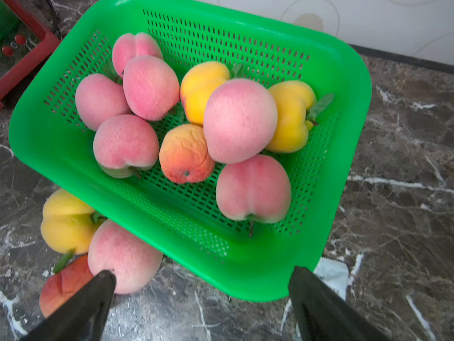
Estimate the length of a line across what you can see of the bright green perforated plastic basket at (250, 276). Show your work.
Actual size ≈ 26.6 cm
Edge pixels: (134, 234), (272, 20)
Apparent size = √((272 − 134)² + (234 − 20)²) = 255 px
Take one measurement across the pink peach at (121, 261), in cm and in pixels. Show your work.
Actual size ≈ 7.4 cm
Edge pixels: (91, 242), (150, 280)
Apparent size = √((150 − 91)² + (280 − 242)²) = 70 px
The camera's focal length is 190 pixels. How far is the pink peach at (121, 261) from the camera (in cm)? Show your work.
Depth = focal length × actual size ÷ apparent size = 190 × 7.4 ÷ 70 = 20.1 cm
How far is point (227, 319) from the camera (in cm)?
23.2
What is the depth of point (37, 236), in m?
0.29
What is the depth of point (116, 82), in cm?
29.5
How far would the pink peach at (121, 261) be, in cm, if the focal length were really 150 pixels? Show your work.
Depth = focal length × actual size ÷ apparent size = 150 × 7.4 ÷ 70 = 15.9 cm
